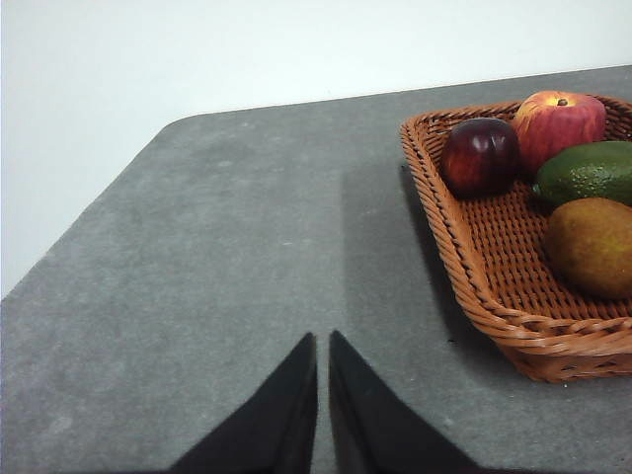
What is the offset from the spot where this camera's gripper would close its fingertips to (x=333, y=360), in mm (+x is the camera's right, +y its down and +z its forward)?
(1, -1, -20)

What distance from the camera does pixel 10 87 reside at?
2.308 feet

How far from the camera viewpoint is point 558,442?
210 mm

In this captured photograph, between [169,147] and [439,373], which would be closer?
[439,373]

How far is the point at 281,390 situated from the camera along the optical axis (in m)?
0.090

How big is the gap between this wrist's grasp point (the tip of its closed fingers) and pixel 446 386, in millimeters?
145

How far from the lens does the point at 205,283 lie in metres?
0.345

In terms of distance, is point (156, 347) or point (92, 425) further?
point (156, 347)

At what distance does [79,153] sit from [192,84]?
0.777 feet

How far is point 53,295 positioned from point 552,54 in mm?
712

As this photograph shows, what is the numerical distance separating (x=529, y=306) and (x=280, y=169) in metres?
0.318

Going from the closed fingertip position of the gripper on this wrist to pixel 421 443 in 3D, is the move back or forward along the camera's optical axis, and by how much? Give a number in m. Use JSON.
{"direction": "back", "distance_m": 0.051}

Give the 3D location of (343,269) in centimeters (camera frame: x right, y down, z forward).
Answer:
(1.5, 2.4, 34.0)

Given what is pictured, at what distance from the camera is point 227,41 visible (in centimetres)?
66.8

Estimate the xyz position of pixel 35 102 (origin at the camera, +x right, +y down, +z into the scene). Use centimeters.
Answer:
(-46.0, -21.6, 71.7)

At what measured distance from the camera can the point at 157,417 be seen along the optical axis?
249 mm

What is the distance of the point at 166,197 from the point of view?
1.589ft

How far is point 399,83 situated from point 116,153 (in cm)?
48.2

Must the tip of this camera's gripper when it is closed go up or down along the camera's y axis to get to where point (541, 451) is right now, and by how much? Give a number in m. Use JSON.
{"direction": "down", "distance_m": 0.069}

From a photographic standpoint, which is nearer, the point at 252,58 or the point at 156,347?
the point at 156,347

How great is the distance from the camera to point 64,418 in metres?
0.255

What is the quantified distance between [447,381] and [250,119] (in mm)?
553

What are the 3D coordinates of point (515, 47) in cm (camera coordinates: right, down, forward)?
(28.4, -28.0, 66.5)

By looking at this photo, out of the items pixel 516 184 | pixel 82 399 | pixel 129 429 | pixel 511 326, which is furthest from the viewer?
pixel 516 184

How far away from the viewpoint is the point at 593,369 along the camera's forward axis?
0.223 meters

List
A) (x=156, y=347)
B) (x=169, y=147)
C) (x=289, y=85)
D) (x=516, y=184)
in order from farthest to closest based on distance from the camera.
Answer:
1. (x=289, y=85)
2. (x=169, y=147)
3. (x=516, y=184)
4. (x=156, y=347)

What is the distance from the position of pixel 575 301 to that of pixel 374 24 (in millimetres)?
519
